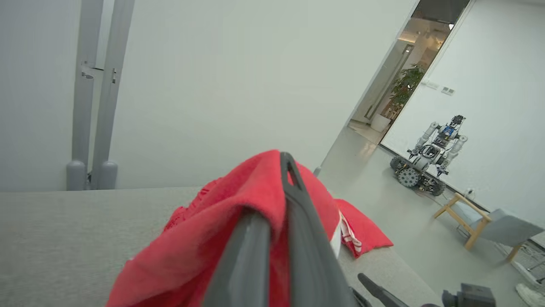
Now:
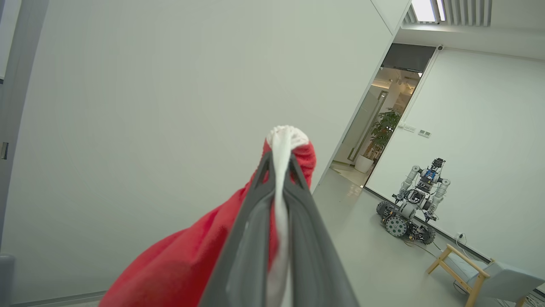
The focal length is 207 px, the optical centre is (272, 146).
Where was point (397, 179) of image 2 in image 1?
[414, 135]
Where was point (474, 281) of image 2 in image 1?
[476, 224]
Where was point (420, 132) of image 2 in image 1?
[444, 89]
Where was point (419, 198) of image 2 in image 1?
[434, 154]
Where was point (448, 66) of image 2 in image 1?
[483, 17]
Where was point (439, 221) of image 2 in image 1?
[450, 175]
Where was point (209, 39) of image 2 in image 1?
out of view
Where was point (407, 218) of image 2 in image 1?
[419, 171]
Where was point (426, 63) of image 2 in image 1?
[459, 13]
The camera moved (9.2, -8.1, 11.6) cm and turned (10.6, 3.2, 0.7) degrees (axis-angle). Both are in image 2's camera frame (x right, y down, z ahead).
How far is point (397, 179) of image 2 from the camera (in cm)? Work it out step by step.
Match in image 1: (414, 135)
Lens distortion: small
Without the rotation = (414, 135) rotated by (-10.6, -3.2, -0.7) degrees = (399, 172)
Parallax in y = 172 - 179 = -7 px, too small to triangulate
Depth ≈ 310.0 cm
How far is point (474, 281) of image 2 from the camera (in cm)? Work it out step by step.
Match in image 1: (476, 224)
Lens distortion: too large to triangulate
Depth ≈ 134.6 cm
